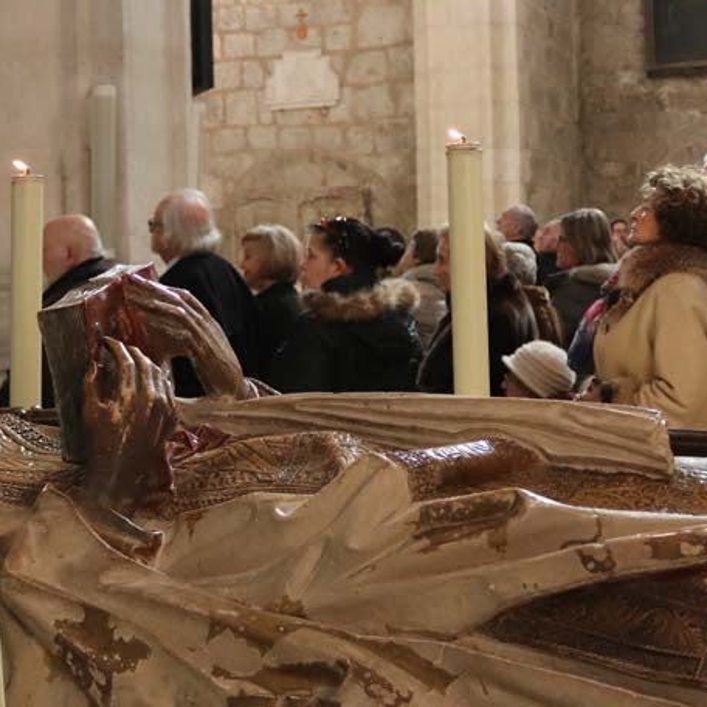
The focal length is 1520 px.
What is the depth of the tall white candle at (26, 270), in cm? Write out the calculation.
Endpoints: (28, 165), (26, 409)
Real size ≈ 34.2 cm
Size in pixels = √((28 − 26)² + (409 − 165)²) = 244 px
Distance = focal length × real size / size in pixels = 1520 × 34.2 / 244 = 213.0 cm
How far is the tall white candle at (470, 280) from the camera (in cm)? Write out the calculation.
Endpoints: (463, 135), (470, 396)
Real size ≈ 38.0 cm
Size in pixels = √((470 − 463)² + (396 − 135)²) = 261 px
Distance = focal length × real size / size in pixels = 1520 × 38.0 / 261 = 221.3 cm
